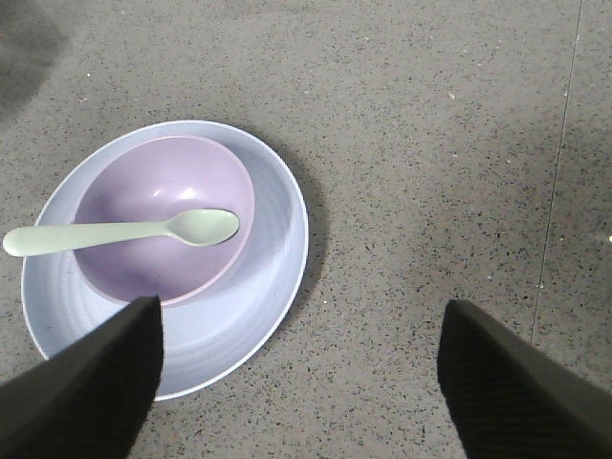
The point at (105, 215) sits 37.0 cm from the camera.
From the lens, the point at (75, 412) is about 7.4 cm away.
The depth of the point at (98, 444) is 8.2 cm.
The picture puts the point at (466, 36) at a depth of 45.1 cm.
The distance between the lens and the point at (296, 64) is 46.4 cm.
